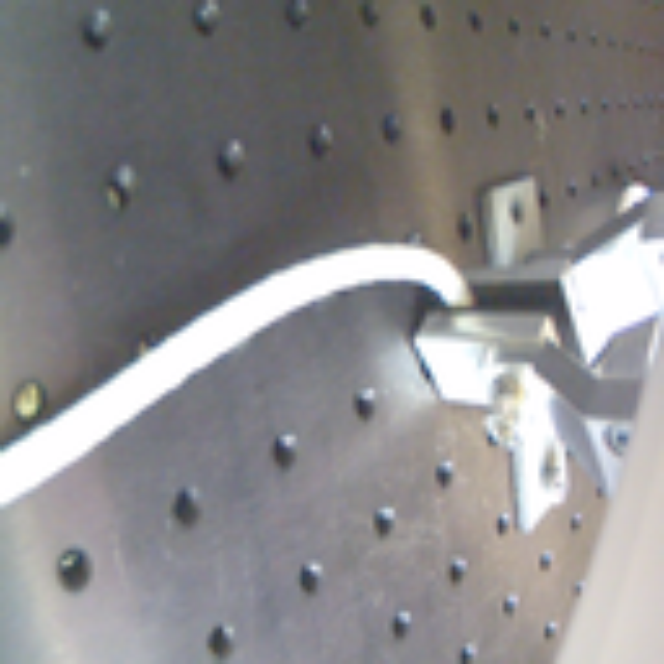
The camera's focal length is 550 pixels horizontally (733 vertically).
Looking at this photo, what's the depth of the spot at pixel (355, 510)?
13.4 centimetres.

What's the z-distance of the spot at pixel (23, 199) from the camera?
8.8 centimetres.

The spot at pixel (116, 132) — depth?
9.8 centimetres.

Which of the spot at pixel (417, 479) or the spot at pixel (153, 495) is the shorter distance from the camera?
The spot at pixel (153, 495).

What distance separates the spot at pixel (427, 184) from the camera?
15.1 centimetres.

Can you tell how far the spot at pixel (267, 163) is from the camera?
11.9 centimetres.

